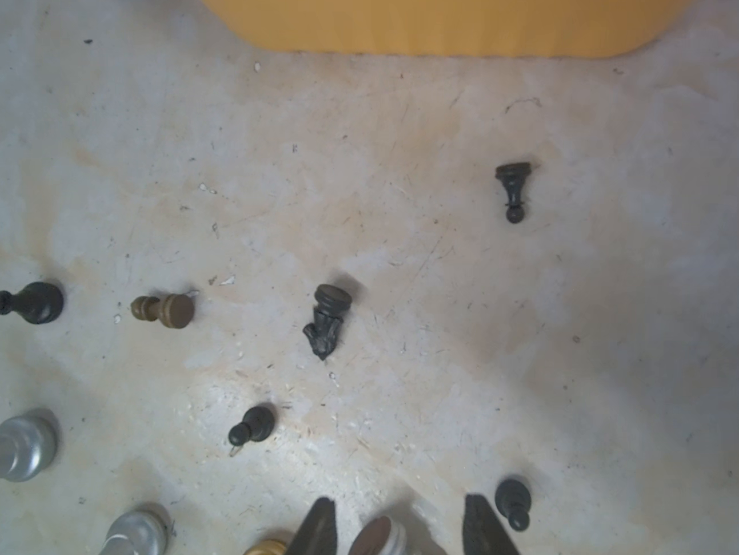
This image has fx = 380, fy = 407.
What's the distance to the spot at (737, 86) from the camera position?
15.5cm
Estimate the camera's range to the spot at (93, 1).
22.6cm
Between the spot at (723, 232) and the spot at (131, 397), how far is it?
29.2cm
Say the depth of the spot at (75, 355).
21.9cm
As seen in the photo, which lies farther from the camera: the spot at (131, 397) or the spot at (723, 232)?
The spot at (131, 397)
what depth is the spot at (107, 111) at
22.1cm
